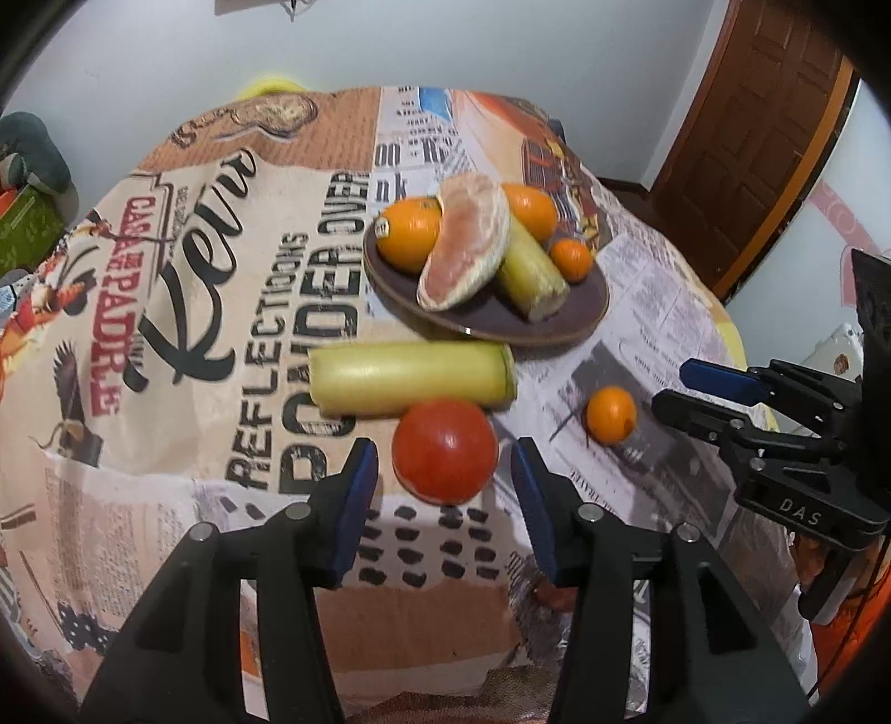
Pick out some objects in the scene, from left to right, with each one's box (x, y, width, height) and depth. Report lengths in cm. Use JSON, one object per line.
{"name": "brown plate", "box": [364, 225, 245, 121], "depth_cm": 22.5}
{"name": "large orange fruit", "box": [374, 197, 68, 78], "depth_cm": 21.0}
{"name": "red tomato", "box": [391, 398, 107, 107], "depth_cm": 13.7}
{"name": "peeled pomelo segment", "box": [417, 173, 94, 138], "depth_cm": 19.8}
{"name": "large orange fruit", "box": [502, 183, 57, 60], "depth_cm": 25.2}
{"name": "large orange fruit", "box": [549, 238, 44, 45], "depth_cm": 24.9}
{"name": "large orange fruit", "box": [585, 386, 52, 60], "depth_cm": 17.8}

